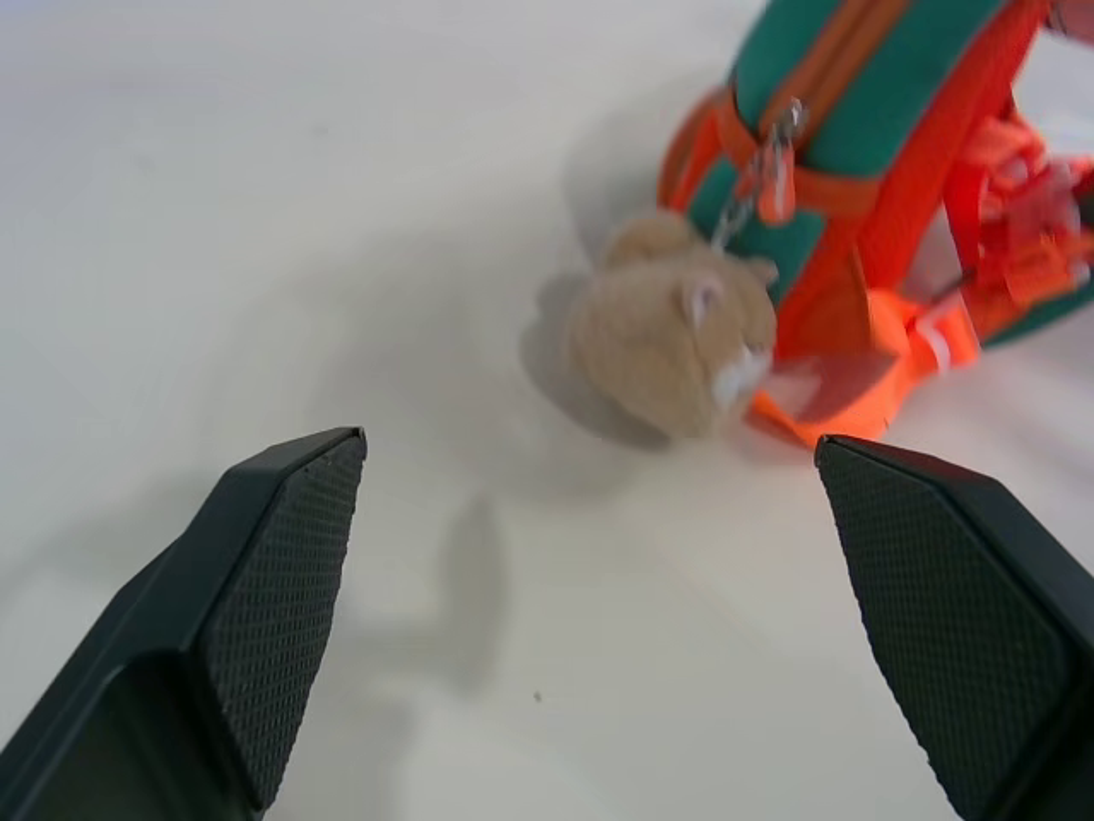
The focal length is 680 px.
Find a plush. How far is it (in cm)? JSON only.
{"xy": [670, 332], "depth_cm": 19.8}
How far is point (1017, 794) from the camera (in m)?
0.062
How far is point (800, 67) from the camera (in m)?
0.186
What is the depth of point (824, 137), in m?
0.192
